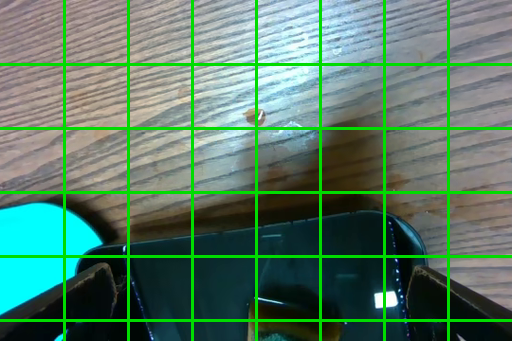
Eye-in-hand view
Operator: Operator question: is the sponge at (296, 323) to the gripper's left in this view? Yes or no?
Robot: No.
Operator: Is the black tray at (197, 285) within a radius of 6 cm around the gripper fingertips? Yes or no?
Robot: No.
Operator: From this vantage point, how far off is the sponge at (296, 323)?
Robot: 17.9 cm.
